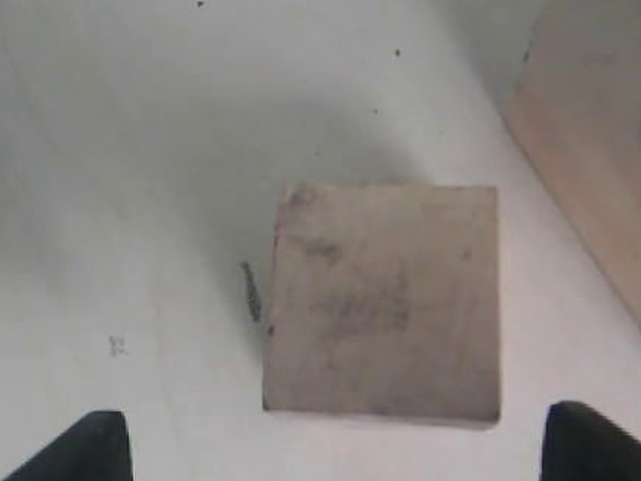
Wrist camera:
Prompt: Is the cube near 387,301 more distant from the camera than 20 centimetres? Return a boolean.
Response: False

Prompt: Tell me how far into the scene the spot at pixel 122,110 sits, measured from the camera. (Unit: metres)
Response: Approx. 0.181 metres.

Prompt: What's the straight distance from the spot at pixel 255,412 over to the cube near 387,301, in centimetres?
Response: Approx. 5.1 centimetres.

